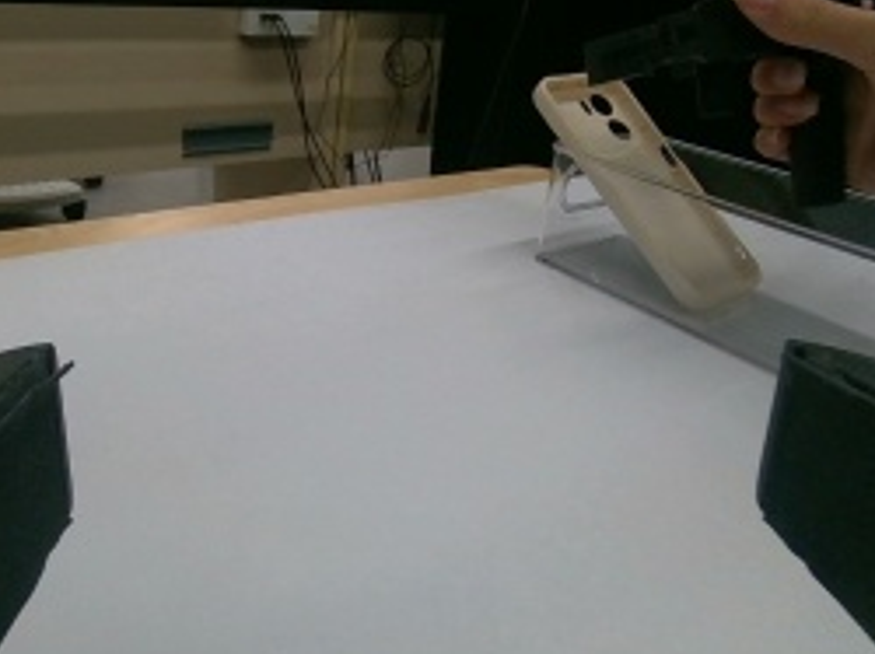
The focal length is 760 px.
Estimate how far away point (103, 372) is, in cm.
31.9
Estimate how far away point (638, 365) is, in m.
0.366
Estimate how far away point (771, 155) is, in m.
0.388
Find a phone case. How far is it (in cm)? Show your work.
Location: (701, 264)
Edge pixels: (567, 79), (729, 299)
Size in the image = sqrt((729 - 567)^2 + (299 - 79)^2) = 273 px
True size ≈ 16.7 cm
Distance = focal length * true size / size in the image = 760 * 16.7 / 273 = 46.5 cm
